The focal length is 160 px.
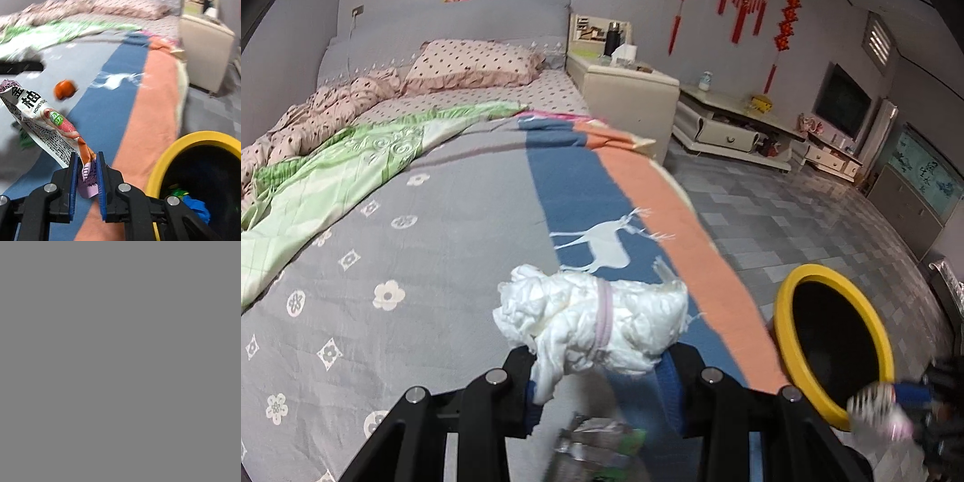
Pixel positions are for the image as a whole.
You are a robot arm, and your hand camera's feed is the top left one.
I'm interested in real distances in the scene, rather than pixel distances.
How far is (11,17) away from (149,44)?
4.472 ft

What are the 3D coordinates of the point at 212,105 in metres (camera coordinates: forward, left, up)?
(1.201, -0.793, 0.120)

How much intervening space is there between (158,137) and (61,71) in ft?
1.234

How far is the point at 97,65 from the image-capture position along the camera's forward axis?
0.507 meters

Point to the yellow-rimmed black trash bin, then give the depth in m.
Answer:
[213,139], 0.281 m

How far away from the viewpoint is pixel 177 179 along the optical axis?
1.220 feet

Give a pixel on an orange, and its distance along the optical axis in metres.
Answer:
[64,89], 0.375 metres

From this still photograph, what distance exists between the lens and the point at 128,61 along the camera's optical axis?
1.687 feet

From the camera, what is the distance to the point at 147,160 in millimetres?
274

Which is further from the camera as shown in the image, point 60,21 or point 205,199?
point 60,21

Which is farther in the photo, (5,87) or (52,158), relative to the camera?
(52,158)

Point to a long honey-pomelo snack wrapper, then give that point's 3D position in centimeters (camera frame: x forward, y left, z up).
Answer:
(39, 116), at (12.1, 6.7, 0.3)

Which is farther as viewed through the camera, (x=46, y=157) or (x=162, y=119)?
(x=162, y=119)

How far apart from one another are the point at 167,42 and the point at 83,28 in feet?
1.660

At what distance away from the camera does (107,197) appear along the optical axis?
0.245ft

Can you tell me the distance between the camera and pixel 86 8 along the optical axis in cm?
147.0

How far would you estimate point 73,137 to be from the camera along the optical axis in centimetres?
12.3

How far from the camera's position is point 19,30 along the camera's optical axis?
935mm

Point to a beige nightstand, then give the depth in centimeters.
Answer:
(206, 50), 104.6 centimeters

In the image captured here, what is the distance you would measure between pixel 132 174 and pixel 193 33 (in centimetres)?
118.6

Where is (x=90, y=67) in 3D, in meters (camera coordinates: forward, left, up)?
(0.497, 0.092, 0.171)
